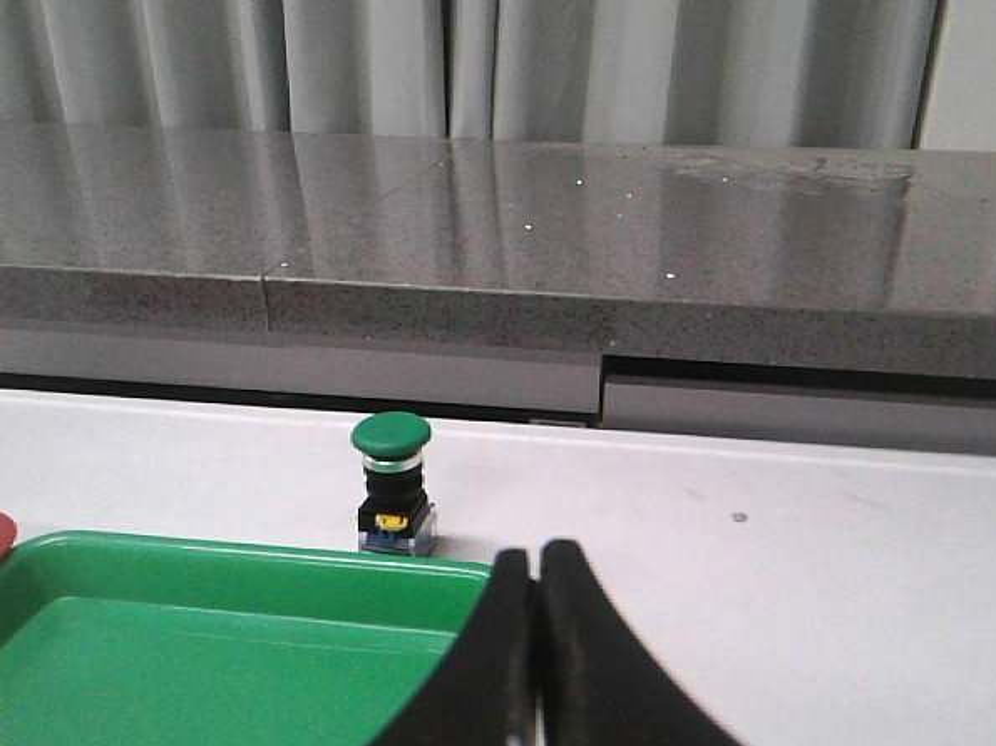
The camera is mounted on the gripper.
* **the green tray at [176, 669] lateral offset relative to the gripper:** 16 centimetres left
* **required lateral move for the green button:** left
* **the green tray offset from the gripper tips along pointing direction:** 19 centimetres
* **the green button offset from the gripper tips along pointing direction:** 26 centimetres
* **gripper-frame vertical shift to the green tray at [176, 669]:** 17 centimetres down
